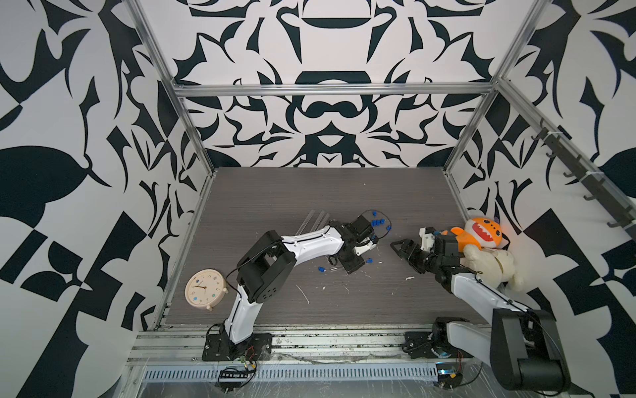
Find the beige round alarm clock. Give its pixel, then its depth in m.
(206, 288), 0.839 m
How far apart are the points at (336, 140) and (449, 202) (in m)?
0.60
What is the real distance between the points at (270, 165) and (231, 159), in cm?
19.3
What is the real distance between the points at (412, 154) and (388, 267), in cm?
59.9
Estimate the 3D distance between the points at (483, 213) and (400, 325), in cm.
58.6
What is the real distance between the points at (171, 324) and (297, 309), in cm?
40.5
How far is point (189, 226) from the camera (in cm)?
109.2
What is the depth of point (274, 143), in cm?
116.6
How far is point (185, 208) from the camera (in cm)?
104.7
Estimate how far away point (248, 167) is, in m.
1.28
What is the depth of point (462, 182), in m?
1.18
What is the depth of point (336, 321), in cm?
80.3
